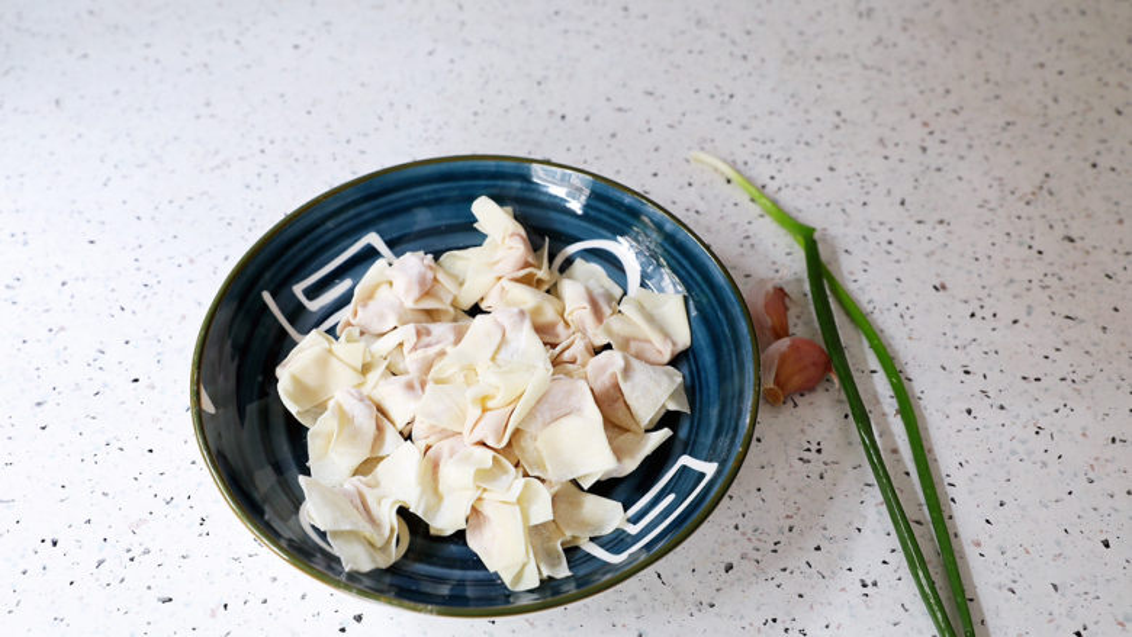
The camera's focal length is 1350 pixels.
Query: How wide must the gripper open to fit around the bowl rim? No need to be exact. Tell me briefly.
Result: The real width of the bowl rim is roughly 19 cm.
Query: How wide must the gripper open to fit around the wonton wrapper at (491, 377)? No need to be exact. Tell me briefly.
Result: The real width of the wonton wrapper at (491, 377) is roughly 5 cm.
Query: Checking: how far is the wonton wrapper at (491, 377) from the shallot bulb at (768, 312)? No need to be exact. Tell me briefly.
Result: The wonton wrapper at (491, 377) and the shallot bulb at (768, 312) are 13 cm apart.
